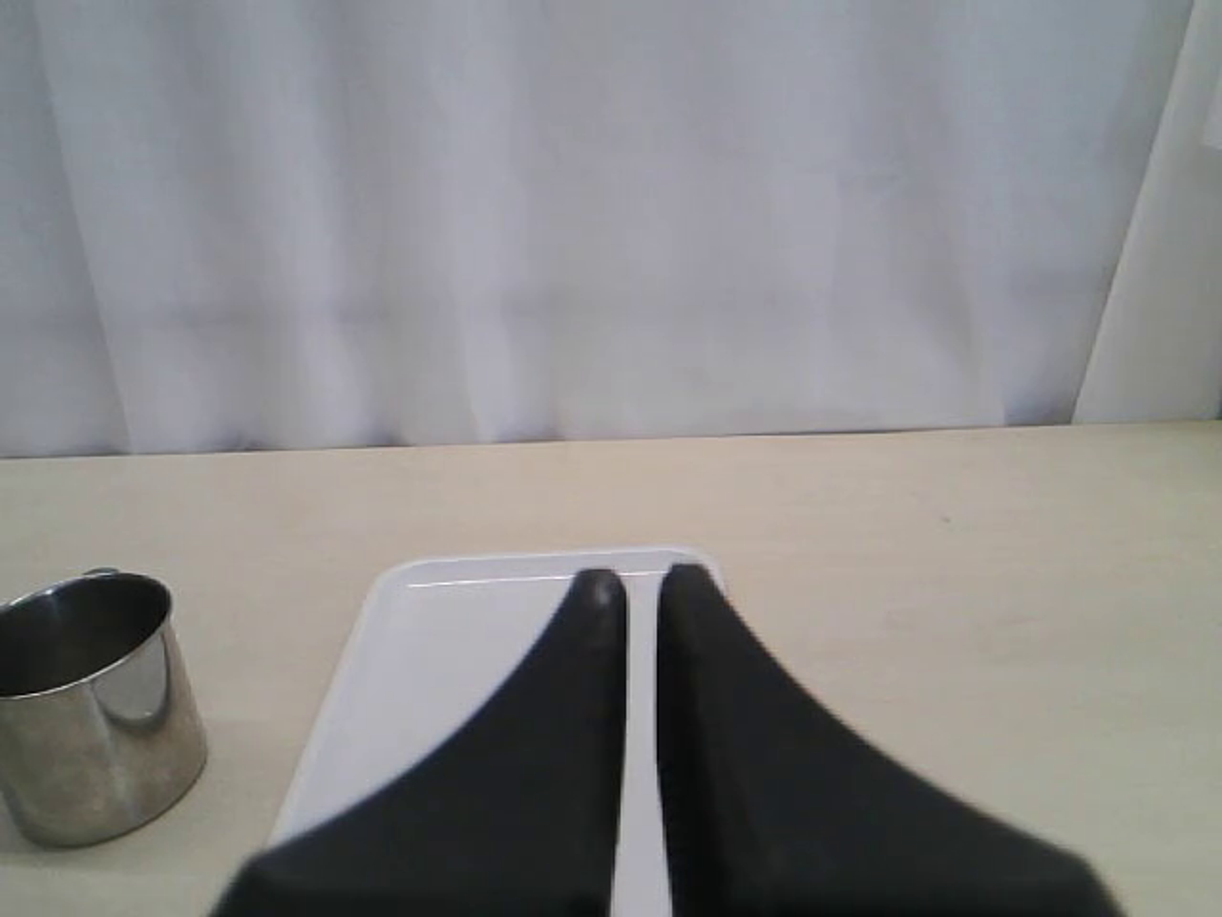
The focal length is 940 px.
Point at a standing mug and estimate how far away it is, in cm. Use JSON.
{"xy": [96, 709], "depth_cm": 36.5}
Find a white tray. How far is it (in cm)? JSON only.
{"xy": [411, 690], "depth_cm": 46.9}
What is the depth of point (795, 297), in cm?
69.0
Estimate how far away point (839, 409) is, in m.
0.735
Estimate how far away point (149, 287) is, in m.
0.689
